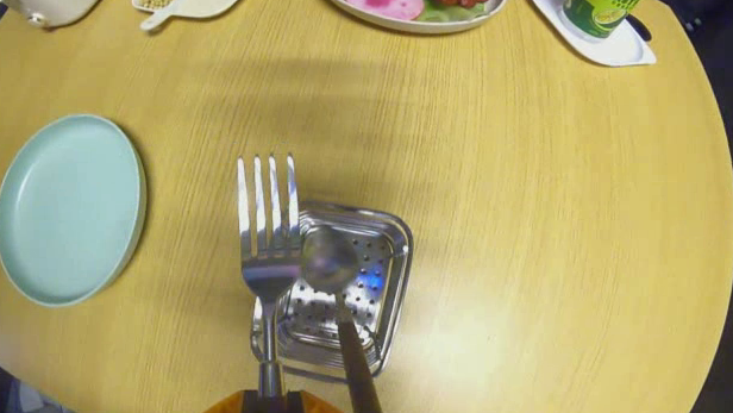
At what distance from the camera does the worktop at column 553, row 195 appear in centimetres? Round it.
roughly 30cm

What's the range from the camera to the spot at column 527, row 269 in centimetres? Round it.
roughly 29cm

Tell me if the spot at column 440, row 277 is beyond 71cm from the camera. True or false?
false

Guess how far the spot at column 150, row 180 is from the lens. [centimetres] Round it.
roughly 32cm

what is distance of the spot at column 35, row 340 to the camera
[centimetres] Round it.
roughly 27cm

